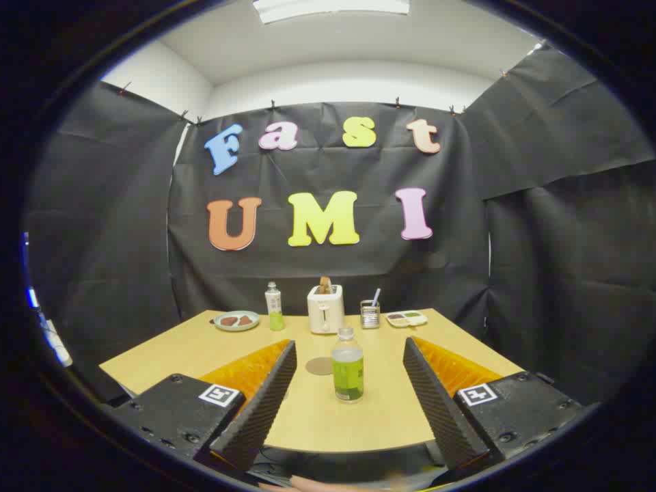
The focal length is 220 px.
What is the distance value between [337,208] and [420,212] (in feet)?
1.36

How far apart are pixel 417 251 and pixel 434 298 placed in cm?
29.0

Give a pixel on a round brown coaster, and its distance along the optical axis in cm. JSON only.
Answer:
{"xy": [320, 366], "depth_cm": 51.0}

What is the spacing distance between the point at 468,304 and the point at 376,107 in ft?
4.68

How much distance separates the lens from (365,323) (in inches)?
30.50

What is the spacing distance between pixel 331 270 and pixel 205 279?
2.267 ft

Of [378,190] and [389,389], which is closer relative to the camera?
[389,389]

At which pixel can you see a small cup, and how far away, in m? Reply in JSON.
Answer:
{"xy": [370, 315], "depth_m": 0.778}

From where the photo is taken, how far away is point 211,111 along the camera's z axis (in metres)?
1.16

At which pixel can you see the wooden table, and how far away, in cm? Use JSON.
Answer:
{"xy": [196, 354], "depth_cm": 50.4}

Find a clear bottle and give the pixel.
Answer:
(348, 366)

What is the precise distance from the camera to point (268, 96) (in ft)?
3.68

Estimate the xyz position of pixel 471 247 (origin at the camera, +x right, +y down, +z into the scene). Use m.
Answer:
(0.740, 0.002, 0.973)

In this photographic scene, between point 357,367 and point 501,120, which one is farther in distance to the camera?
point 501,120

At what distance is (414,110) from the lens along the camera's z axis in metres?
1.07

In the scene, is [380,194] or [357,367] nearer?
[357,367]

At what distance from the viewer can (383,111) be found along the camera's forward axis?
1.08 metres

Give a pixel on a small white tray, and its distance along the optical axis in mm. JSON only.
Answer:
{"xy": [406, 318], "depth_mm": 788}

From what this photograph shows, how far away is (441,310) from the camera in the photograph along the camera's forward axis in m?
0.97

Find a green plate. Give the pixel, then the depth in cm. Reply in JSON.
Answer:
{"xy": [236, 320], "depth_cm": 83.5}

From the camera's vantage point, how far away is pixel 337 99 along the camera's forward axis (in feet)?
3.54

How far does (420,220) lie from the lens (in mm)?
1020

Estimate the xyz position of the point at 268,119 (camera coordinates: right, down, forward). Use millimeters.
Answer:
(-396, -899, 1123)
